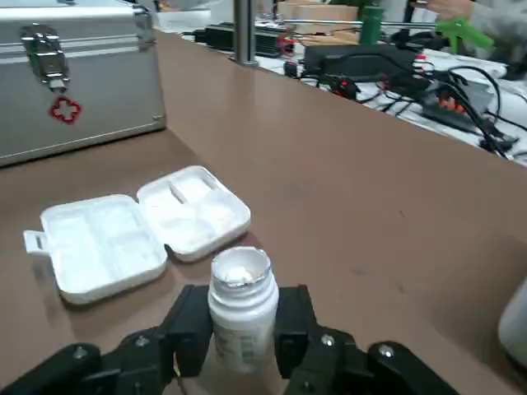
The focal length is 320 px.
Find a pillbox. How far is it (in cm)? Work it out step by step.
Position in the image: (136, 234)
Edges: (51, 261), (234, 195)
Size in pixels = √((234 − 51)² + (261 − 195)²) = 195 px
Actual size ≈ 15.2 cm
Distance = focal length × actual size / size in pixels = 320 × 15.2 / 195 = 24.9 cm
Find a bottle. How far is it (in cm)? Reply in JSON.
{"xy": [240, 318], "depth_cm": 11.6}
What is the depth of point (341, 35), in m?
1.185
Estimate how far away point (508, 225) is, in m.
0.319
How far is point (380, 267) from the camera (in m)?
0.266
